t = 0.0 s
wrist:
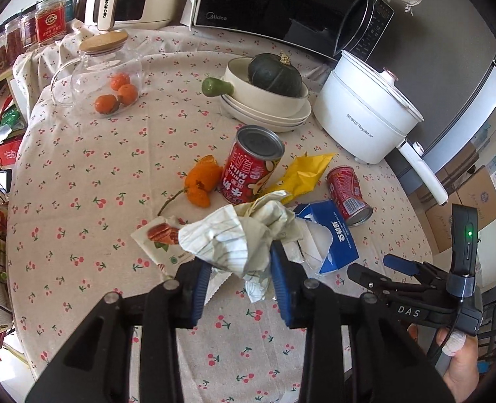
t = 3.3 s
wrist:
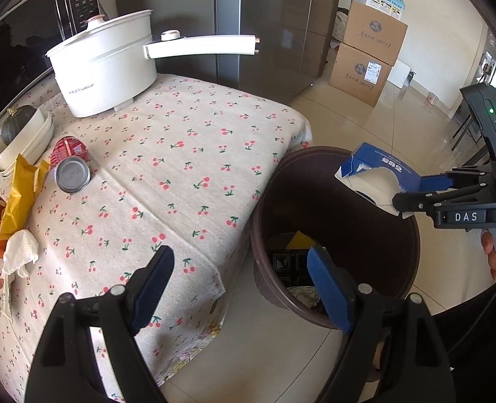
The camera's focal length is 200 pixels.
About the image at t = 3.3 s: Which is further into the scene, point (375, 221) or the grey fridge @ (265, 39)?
the grey fridge @ (265, 39)
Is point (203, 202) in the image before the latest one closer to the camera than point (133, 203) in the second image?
no
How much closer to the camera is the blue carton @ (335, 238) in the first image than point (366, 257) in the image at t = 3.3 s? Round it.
12cm
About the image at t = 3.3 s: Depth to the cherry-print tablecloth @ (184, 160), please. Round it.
22cm
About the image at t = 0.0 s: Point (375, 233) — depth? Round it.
29cm
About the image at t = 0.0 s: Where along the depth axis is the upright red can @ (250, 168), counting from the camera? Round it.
19cm
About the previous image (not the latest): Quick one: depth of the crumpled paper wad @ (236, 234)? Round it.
10cm
